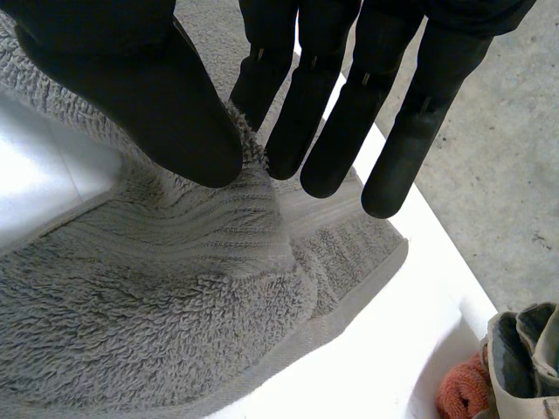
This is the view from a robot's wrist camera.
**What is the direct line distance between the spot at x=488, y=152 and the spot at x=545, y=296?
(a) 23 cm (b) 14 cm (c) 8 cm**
a

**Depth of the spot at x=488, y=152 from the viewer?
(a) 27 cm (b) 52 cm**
b

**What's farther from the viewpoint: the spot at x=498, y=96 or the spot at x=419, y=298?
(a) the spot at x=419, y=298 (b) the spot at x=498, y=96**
b

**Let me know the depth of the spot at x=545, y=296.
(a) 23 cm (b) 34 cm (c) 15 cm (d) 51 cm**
d

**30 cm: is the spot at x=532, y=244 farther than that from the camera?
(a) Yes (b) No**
a

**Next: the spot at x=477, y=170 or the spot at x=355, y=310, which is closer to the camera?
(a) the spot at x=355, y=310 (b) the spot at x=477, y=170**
a

